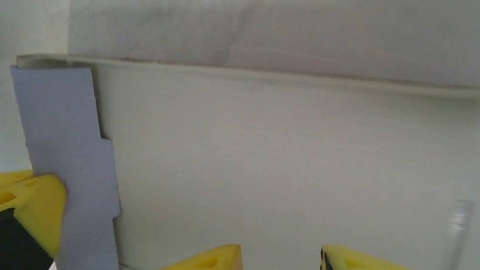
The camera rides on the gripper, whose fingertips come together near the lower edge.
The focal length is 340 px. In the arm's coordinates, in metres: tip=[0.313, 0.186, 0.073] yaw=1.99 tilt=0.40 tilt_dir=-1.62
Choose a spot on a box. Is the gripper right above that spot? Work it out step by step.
Box: at (288, 158)
Spot straight below the gripper: (329, 177)
Gap right in the picture ≈ -0.019 m
Gap up in the picture ≈ 0.006 m
Picture right, in the arm's axes = (cos(yaw), sin(yaw)) = (cos(1.99), sin(1.99)) = (-0.407, 0.913)
Picture up, in the arm's axes = (-sin(yaw), cos(yaw)) = (-0.913, -0.407)
Move = gap right × picture right + gap up × picture up = -0.019 × (-0.407, 0.913) + 0.006 × (-0.913, -0.407) = (0.002, -0.020) m
New position = tip + move = (0.313, 0.186) + (0.002, -0.020) = (0.315, 0.166) m
Distance to move = √(0.002² + (-0.020)²) = 0.02010 m
Lined up (within 0.02 m)? 0.02010 ≥ 0.02, so no
